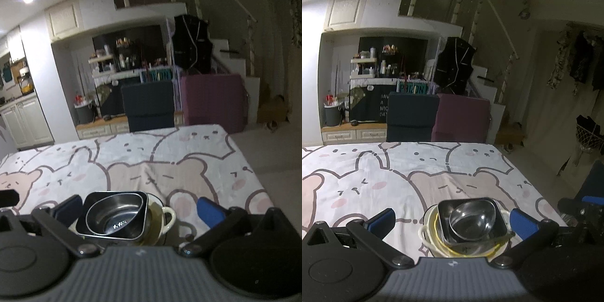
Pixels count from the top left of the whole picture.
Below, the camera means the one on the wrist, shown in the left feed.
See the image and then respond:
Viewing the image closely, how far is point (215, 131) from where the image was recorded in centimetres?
69.8

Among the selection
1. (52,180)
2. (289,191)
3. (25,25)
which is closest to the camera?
(52,180)

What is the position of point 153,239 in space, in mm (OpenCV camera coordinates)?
(6, 156, 290)

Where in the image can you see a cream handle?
(170, 219)

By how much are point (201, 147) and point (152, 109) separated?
78.7 centimetres

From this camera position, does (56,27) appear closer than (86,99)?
Yes

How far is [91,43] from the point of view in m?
2.111

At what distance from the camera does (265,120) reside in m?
2.268

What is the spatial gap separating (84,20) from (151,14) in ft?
2.517

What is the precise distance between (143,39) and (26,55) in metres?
1.604

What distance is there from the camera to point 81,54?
2194 mm

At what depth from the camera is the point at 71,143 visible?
0.796 metres

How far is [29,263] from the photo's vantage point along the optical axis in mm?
38

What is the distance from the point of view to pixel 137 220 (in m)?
0.293

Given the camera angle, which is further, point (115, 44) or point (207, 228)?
point (115, 44)

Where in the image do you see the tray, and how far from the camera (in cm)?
(141, 224), 28.9 cm

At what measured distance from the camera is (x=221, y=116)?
6.596ft

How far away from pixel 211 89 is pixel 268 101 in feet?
4.332

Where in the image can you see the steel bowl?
[114, 219]

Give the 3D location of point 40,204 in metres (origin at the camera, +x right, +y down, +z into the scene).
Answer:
(-0.354, 0.169, 0.475)
